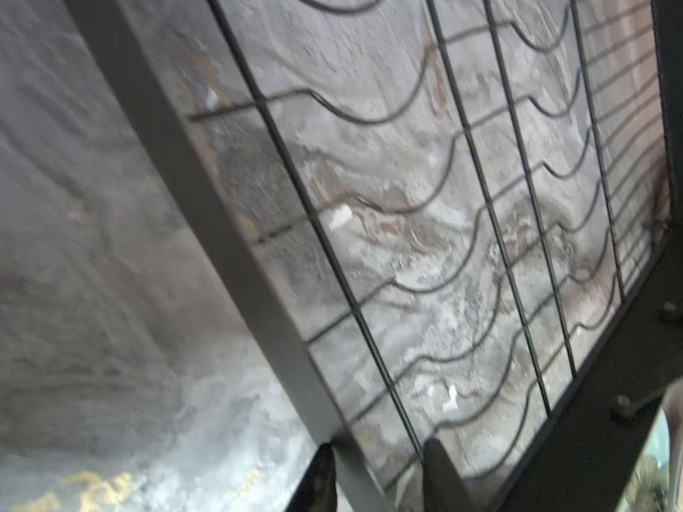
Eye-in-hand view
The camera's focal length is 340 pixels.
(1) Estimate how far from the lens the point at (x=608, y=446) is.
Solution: about 17.3 centimetres
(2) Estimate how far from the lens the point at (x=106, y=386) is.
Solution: about 11.3 centimetres
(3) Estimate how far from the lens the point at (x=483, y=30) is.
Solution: about 19.2 centimetres
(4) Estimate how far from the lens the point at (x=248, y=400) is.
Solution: about 13.3 centimetres
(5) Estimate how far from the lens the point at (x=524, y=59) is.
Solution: about 21.4 centimetres
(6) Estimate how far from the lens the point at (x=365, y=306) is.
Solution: about 15.8 centimetres
